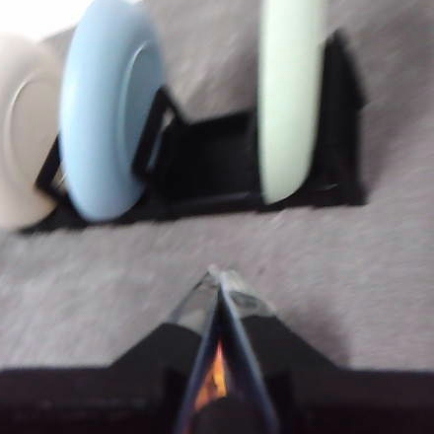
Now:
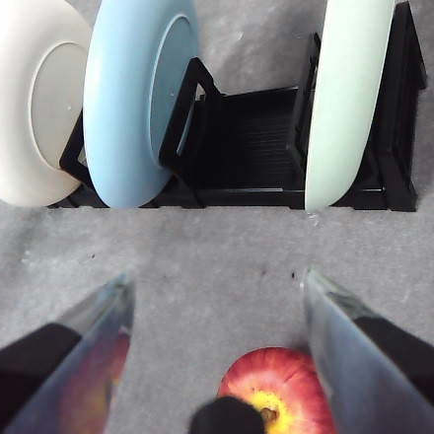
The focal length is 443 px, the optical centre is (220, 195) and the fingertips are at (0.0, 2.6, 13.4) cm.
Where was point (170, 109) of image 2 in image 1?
[140, 130]
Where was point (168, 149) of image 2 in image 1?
[139, 164]
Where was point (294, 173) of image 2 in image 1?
[257, 179]
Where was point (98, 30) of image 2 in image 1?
[72, 55]
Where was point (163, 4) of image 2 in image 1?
[131, 33]
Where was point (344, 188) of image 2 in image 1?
[299, 181]
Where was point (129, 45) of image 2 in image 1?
[102, 63]
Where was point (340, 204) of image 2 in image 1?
[301, 203]
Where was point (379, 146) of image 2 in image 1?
[327, 145]
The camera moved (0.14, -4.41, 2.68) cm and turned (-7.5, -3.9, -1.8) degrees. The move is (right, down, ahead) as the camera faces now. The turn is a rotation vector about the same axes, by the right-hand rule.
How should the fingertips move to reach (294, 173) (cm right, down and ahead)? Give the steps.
Same point in image 1: (257, 179)
Lens distortion: small
Corrected for the turn = (257, 179) rotated by (7.5, 3.9, 1.8) degrees = (290, 122)
Shift in y = 122 − 173 = -51 px
Pixels from centre = 122 − 195 = -73 px
Depth = (focal length × move down − pixels from centre × move ahead) / shift = (443 × (-4.41) − (-73) × 2.68) / (-51) = (-1953.63 − (-195.64)) / (-51) = -1757.99 / (-51) = 34.5 cm
Right of the camera = (x − centre x) × depth / focal length = (294 − 220) × 34.5 / 443 = 5.8 cm
Down from the camera = (y − centre y) × depth / focal length = (173 − 195) × 34.5 / 443 = -1.7 cm
Offset = (right, down, depth) − fingertips = (5.8, -1.7, 34.5) − (0.0, 2.6, 13.4) = (5.8, -4.3, 21.1) cm
Would closing now pinch that exact spot? no
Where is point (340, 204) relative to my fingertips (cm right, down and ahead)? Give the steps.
Same point in image 1: (301, 203)
Lens distortion: small
Corrected for the turn = (301, 203) rotated by (7.5, 3.9, 1.8) degrees = (334, 148)
Shift in y = 148 − 204 = -56 px
Pixels from centre = 148 − 195 = -47 px
Depth = (focal length × move down − pixels from centre × move ahead) / shift = (443 × (-4.41) − (-47) × 2.68) / (-56) = (-1953.63 − (-125.96)) / (-56) = -1827.67 / (-56) = 32.6 cm
Right of the camera = (x − centre x) × depth / focal length = (340 − 220) × 32.6 / 443 = 8.8 cm
Down from the camera = (y − centre y) × depth / focal length = (204 − 195) × 32.6 / 443 = 0.7 cm
Offset = (right, down, depth) − fingertips = (8.8, 0.7, 32.6) − (0.0, 2.6, 13.4) = (8.8, -1.9, 19.2) cm
Would closing now pinch that exact spot? no
